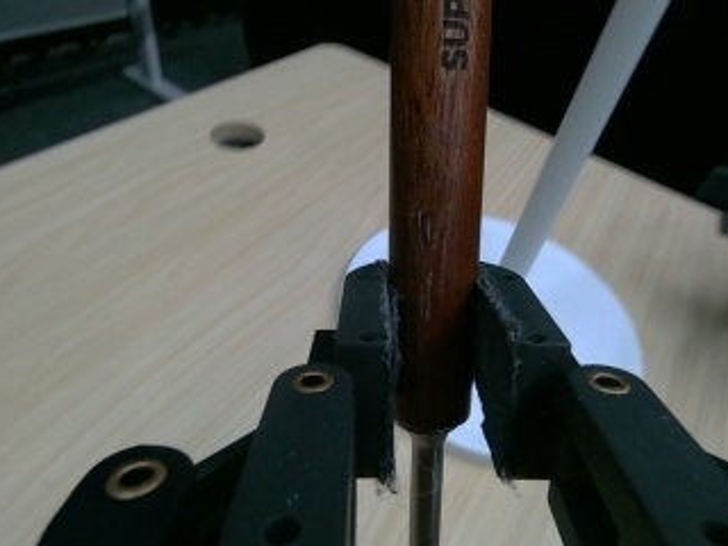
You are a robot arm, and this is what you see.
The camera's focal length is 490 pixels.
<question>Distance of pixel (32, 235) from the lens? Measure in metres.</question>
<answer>0.348 metres.</answer>
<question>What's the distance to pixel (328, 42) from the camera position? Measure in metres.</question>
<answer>Estimated at 1.634 metres.</answer>
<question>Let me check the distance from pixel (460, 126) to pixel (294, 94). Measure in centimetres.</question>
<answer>Around 49.8 centimetres.</answer>
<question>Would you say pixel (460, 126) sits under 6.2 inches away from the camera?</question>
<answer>Yes.</answer>
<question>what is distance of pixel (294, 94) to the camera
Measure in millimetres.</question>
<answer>I'd estimate 541 millimetres.</answer>
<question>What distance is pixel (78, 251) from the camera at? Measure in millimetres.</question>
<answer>The camera is 343 millimetres from pixel (78, 251).</answer>
